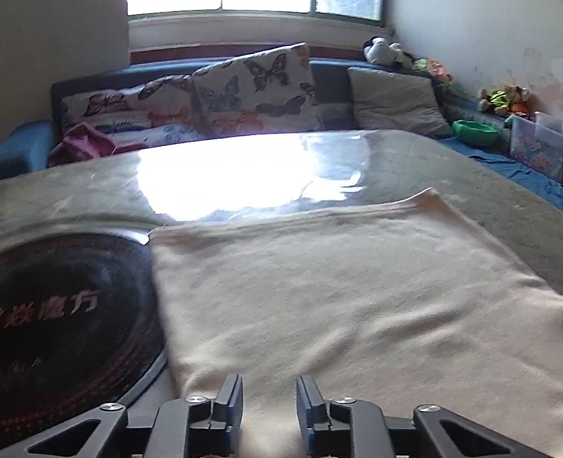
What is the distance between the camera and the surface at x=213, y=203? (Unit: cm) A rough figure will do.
38
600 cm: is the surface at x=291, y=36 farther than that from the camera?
No.
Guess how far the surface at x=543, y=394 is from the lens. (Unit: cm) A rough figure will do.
17
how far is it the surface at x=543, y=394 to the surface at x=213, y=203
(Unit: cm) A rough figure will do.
32
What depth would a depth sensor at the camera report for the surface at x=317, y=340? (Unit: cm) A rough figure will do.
20
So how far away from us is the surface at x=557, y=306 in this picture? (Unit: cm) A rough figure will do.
23
